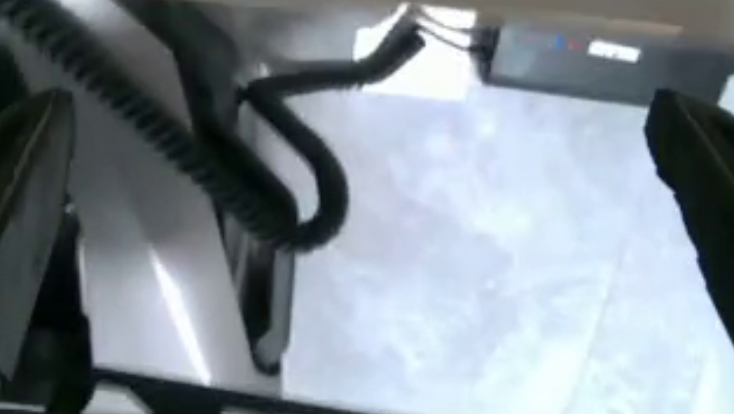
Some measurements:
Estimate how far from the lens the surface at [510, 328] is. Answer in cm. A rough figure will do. 86 centimetres
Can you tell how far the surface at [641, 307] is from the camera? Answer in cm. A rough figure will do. 85 centimetres
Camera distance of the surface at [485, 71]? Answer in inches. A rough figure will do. 27 inches
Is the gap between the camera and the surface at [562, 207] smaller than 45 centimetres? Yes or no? no
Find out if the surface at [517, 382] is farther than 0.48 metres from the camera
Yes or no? yes
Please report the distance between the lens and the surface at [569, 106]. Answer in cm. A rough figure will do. 71 centimetres
